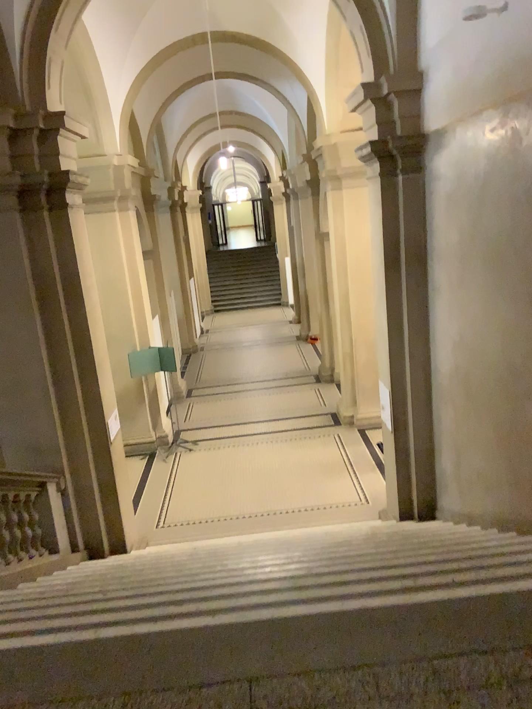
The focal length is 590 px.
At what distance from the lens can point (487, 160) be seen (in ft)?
12.5

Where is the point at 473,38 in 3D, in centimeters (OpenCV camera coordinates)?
(135, -199, 381)

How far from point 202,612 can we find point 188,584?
0.62 metres

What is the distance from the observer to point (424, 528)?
4219mm

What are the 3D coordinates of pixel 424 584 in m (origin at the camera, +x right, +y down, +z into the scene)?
(0.67, 1.00, 2.48)

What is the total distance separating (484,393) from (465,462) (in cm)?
70

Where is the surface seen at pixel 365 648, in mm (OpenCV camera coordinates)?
(349, 1043, 2039)

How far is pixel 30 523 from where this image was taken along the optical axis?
15.6 ft

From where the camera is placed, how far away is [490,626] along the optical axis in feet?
6.91

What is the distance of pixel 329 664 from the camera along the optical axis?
78.3 inches

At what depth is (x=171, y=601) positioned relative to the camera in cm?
281

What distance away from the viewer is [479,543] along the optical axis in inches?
132

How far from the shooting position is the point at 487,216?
3.93 metres

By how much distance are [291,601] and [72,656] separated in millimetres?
880

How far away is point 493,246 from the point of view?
3904mm

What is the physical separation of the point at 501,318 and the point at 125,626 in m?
2.95
